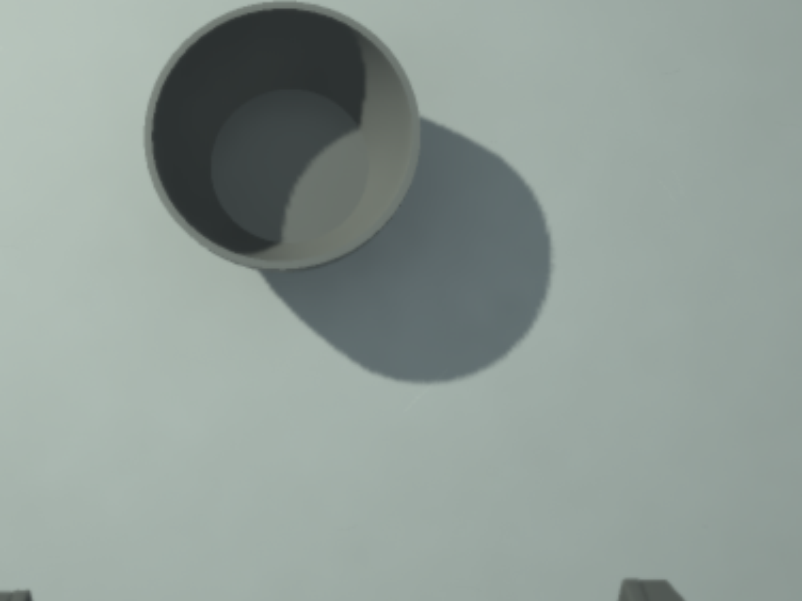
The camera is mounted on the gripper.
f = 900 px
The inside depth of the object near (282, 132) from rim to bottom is 4.0 centimetres.
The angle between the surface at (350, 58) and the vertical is 16°.
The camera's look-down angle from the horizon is 82°.
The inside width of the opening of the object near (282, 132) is 8.7 centimetres.
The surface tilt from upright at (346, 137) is 90°.
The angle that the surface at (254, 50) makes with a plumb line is 20°.
